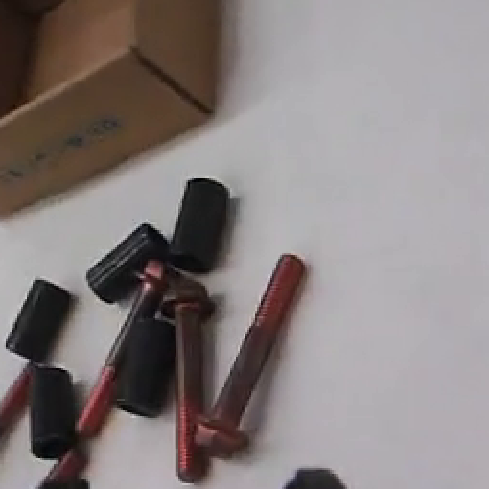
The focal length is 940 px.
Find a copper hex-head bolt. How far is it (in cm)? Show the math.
Position in the image: (221, 432)
Edge pixels: (214, 456), (282, 256)
Size in the image = sqrt((282 - 214)^2 + (456 - 256)^2) = 211 px
Real size: about 7.1 cm
Depth = focal length * real size / size in the image = 940 * 7.1 / 211 = 31.6 cm
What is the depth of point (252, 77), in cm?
38.9
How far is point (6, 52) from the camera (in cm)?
51.2
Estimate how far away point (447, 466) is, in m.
0.257
